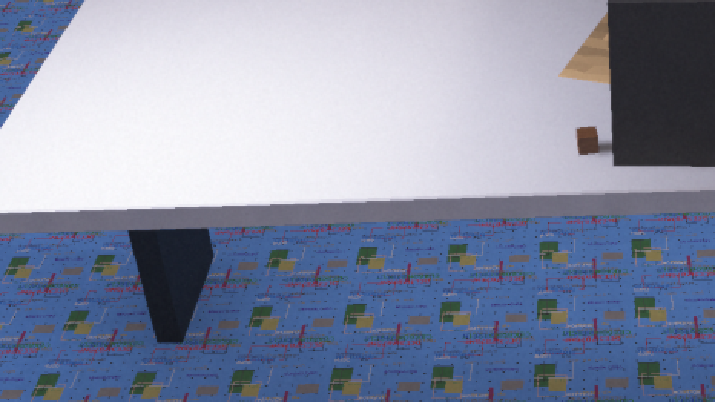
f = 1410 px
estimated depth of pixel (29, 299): 2.80 m
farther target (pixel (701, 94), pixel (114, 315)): pixel (114, 315)
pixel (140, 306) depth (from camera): 2.74 m
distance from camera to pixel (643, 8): 1.20 m
